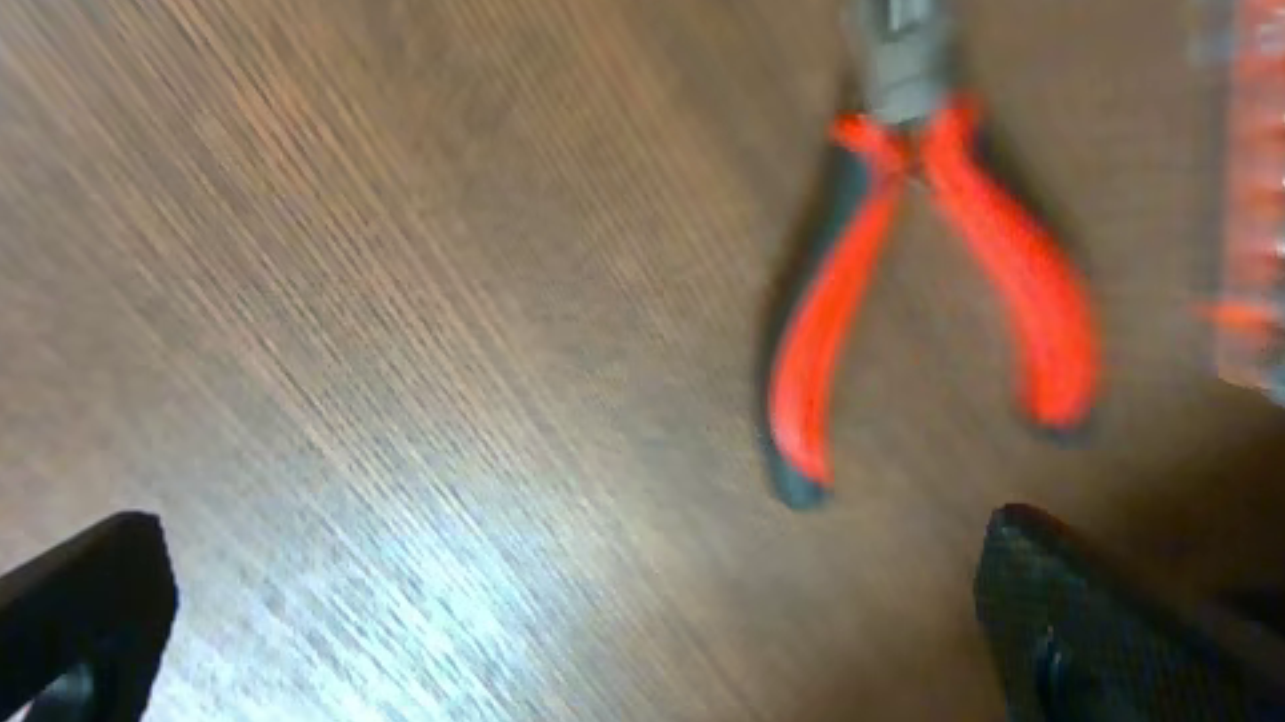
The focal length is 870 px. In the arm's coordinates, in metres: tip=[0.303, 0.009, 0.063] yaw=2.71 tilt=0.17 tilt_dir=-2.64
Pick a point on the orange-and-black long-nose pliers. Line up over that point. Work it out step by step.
Orange-and-black long-nose pliers: at (907, 131)
Spot straight below the gripper: (533, 296)
Error right in the picture ≈ 0.072 m
Error up in the picture ≈ 0.033 m
Picture right, in the arm's axes = (cos(yaw), sin(yaw)) = (cos(2.71), sin(2.71)) = (-0.908, 0.418)
Picture up, in the arm's axes = (-sin(yaw), cos(yaw)) = (-0.418, -0.908)
Move = error right * picture right + error up * picture up = 0.072 * (-0.908, 0.418) + 0.033 * (-0.418, -0.908) = (-0.079, 0.000) m
Goal = tip + move = (0.303, 0.009) + (-0.079, 0.000) = (0.224, 0.009) m
Distance to move = sqrt((-0.079)^2 + 0.000^2) = 0.079 m
Lined up to begin with (within 0.02 m)? 0.079 >= 0.02, so no
